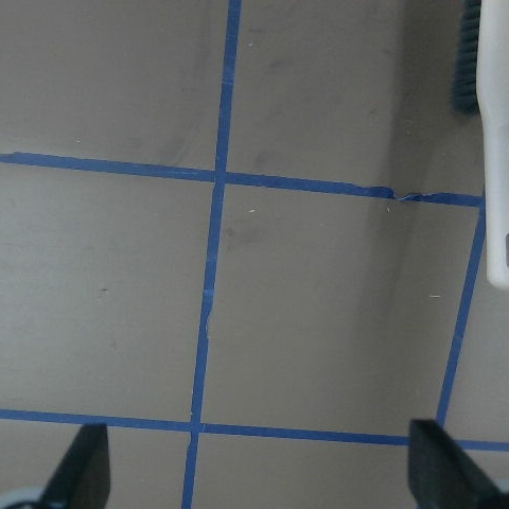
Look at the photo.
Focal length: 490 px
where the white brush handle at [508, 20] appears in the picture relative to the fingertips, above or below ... above
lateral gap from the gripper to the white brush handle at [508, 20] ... 19.7 centimetres to the right
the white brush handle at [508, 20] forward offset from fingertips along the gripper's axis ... 21.2 centimetres
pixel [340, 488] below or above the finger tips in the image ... below
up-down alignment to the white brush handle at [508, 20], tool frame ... 20.9 centimetres up
